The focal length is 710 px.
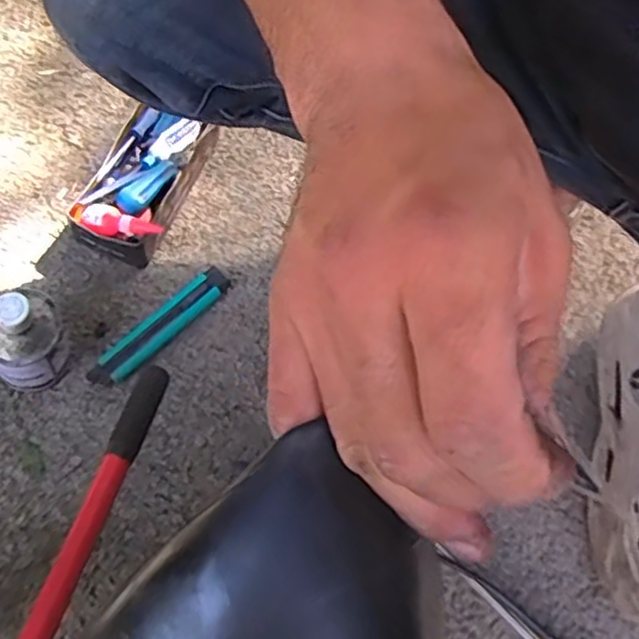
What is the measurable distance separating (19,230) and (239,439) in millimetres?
293

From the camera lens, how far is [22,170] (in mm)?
683

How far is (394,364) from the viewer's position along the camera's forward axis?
7.30 inches

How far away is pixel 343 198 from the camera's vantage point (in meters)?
0.202

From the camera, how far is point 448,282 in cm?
17.3

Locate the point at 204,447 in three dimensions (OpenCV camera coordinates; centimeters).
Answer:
(-10.2, 10.5, 62.3)

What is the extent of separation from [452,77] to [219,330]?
0.477 meters

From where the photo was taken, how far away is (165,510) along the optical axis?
597 mm

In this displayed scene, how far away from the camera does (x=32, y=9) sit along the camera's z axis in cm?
76.3

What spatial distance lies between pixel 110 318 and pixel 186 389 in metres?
0.098

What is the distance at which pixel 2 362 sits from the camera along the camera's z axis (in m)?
0.546

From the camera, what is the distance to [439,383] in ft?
0.579

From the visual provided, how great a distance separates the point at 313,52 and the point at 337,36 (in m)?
0.011

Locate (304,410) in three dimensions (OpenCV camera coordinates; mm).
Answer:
(-6, 25, 214)

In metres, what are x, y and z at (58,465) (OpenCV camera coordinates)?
(-0.220, 0.119, 0.593)

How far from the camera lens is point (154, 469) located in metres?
0.609
